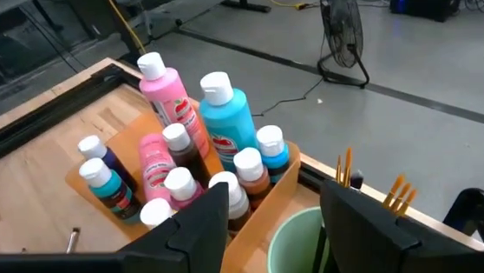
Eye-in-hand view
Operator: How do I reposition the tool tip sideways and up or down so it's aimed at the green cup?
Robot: 2.1 cm right and 9.9 cm down.
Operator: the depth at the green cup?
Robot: 22.0 cm.
